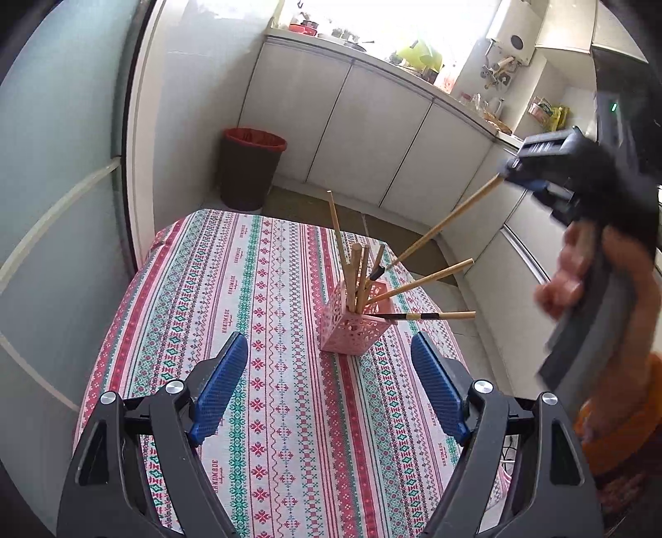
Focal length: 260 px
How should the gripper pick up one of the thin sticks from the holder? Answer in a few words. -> Pinch its shaft gently, lift it out
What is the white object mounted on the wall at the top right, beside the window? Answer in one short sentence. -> It looks like a wall-mounted water heater or boiler.
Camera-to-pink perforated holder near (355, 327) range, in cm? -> 32.2 cm
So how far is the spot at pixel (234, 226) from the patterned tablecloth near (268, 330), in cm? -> 24.9 cm
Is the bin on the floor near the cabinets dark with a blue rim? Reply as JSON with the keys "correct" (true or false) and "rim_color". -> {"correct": false, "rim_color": "red"}
